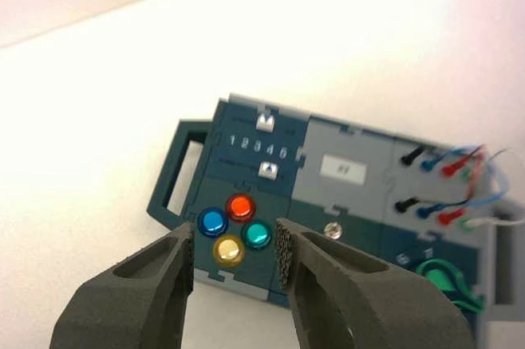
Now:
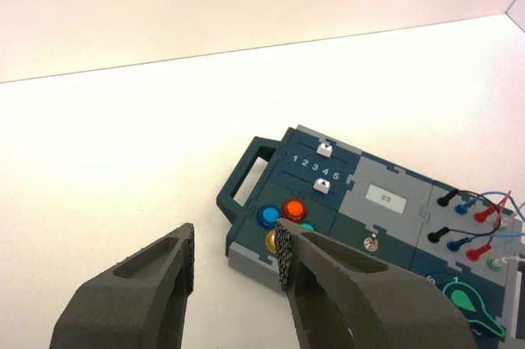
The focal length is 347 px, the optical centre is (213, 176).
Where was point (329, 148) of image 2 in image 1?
[271, 120]
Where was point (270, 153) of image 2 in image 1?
[202, 137]
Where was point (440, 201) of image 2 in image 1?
[404, 159]
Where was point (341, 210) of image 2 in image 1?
[294, 196]
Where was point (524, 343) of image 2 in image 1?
[503, 308]
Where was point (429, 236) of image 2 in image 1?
[396, 206]
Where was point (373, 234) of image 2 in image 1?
[334, 218]
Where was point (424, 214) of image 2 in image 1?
[387, 180]
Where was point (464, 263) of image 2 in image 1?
[435, 230]
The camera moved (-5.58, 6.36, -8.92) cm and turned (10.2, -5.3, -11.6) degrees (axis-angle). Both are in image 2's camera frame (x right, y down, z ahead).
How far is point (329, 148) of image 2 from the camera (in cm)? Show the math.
In image 1: (271, 120)
Lens distortion: small
Without the rotation = (271, 120) rotated by (-10.2, 5.3, 11.6) degrees = (308, 198)
Parallax in y = 198 - 148 = 50 px
Pixels from centre = 198 - 176 = 22 px
Depth = (focal length * move down - pixels from centre * move ahead) / parallax = (347 * 6.36 - 22 * (-8.92)) / 50 = (2206.92 - (-196.24)) / 50 = 2403.16 / 50 = 48.1 cm
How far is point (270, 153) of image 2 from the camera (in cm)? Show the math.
In image 1: (202, 137)
Lens distortion: small
Without the rotation = (202, 137) rotated by (-10.2, 5.3, 11.6) degrees = (236, 200)
Parallax in y = 200 - 153 = 47 px
Pixels from centre = 200 - 176 = 24 px
Depth = (focal length * move down - pixels from centre * move ahead) / parallax = (347 * 6.36 - 24 * (-8.92)) / 47 = (2206.92 - (-214.08)) / 47 = 2421 / 47 = 51.5 cm
